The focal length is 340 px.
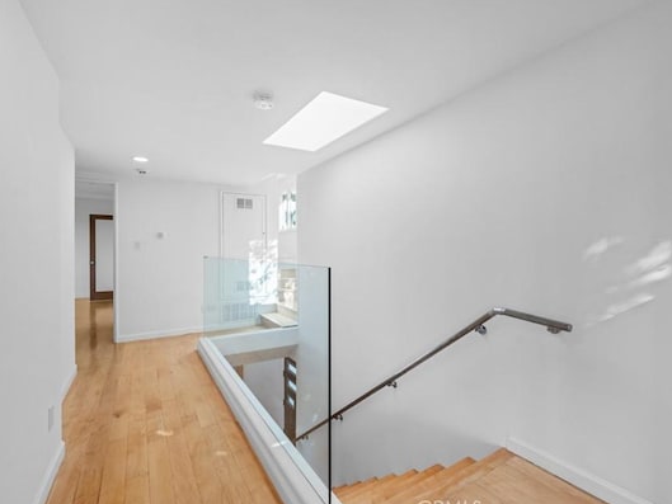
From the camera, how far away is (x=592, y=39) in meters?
1.69

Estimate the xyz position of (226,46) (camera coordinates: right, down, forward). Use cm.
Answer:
(-57, -107, 176)

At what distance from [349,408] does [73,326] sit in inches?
117

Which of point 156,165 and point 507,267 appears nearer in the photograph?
point 507,267

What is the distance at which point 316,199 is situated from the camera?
4234 mm

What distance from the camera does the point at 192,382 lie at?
3368 mm

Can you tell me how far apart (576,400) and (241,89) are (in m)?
2.64

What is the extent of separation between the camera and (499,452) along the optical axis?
2033 millimetres

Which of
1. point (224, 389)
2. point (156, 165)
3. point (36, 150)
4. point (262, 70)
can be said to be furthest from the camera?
point (156, 165)

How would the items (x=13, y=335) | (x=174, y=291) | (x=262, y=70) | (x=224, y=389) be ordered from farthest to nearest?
(x=174, y=291) → (x=224, y=389) → (x=262, y=70) → (x=13, y=335)

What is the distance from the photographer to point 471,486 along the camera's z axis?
175cm

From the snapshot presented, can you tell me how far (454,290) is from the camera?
243 cm

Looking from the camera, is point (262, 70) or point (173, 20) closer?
point (173, 20)

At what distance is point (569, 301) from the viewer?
70.2 inches

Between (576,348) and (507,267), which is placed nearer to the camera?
(576,348)

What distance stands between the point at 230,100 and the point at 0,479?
7.44 ft

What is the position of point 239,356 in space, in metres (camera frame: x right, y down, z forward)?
(-0.93, 1.00, 3.27)

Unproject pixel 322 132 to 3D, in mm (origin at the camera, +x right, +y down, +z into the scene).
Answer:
(-142, -1199, 3392)

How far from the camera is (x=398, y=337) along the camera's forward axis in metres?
2.97

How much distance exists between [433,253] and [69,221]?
3.43m

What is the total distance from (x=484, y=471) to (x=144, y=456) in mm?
2063

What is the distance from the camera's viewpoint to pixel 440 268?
254cm

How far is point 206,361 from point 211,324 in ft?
1.47
